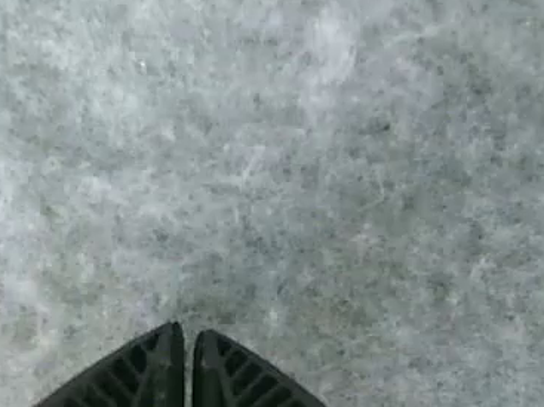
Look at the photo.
Checking: how far is the spot at <196, 167> from the spot at <227, 290> in m?
About 0.025 m apart.
Depth reading at the spot at <144, 230> in m?
It's 0.130 m away.
What is the depth value of the spot at <485, 204> in m?
Looks like 0.140 m.
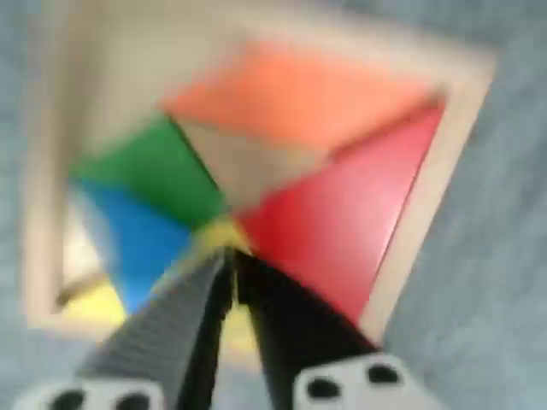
Checking: how far is the spot at <408, 93> from the spot at <500, 161> in m?
About 0.040 m apart.
Depth reading at the spot at <408, 93> in m?
It's 0.104 m away.
What is the depth value of the spot at <174, 383> in m?
Looks like 0.074 m.
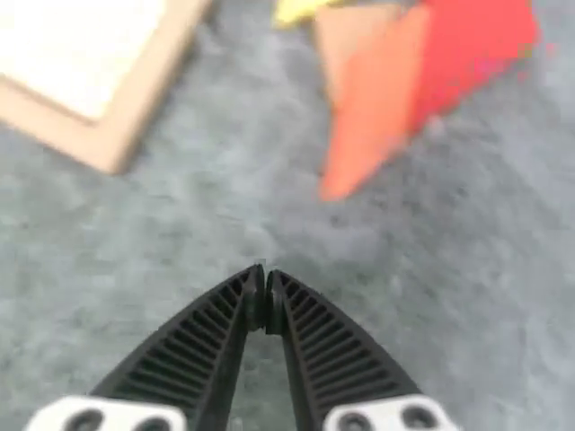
Checking: how far is the spot at <460, 145> from the spot at <519, 136> in m?
About 0.026 m apart.
Depth reading at the spot at <444, 116> in m?
It's 0.150 m away.
What is the depth value of the spot at <519, 136> in m?
Looks like 0.156 m.
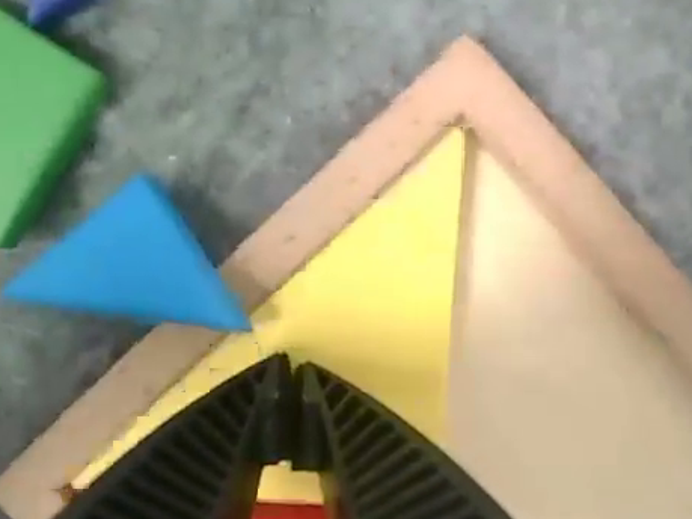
Checking: how far is the spot at <424, 180> from the spot at <134, 130> in m?
About 0.054 m apart.
Depth reading at the spot at <424, 180> in m?
It's 0.120 m away.
What is the depth value of the spot at <3, 492> in m?
Looks like 0.125 m.
